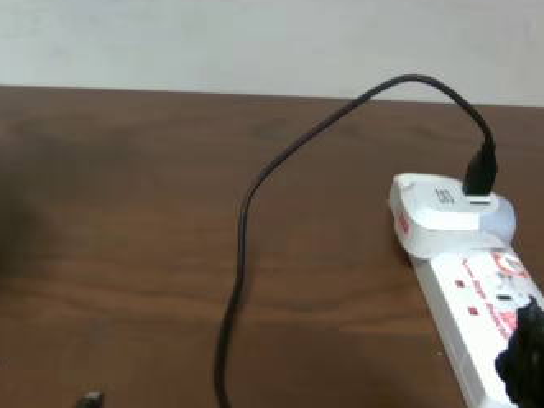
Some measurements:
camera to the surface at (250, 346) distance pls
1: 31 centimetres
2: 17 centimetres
1: 31 centimetres
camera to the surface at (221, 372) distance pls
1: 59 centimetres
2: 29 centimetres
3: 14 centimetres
2: 29 centimetres
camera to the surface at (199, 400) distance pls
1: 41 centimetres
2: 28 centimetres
2: 28 centimetres
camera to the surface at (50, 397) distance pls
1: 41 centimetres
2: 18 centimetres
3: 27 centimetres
3: 27 centimetres
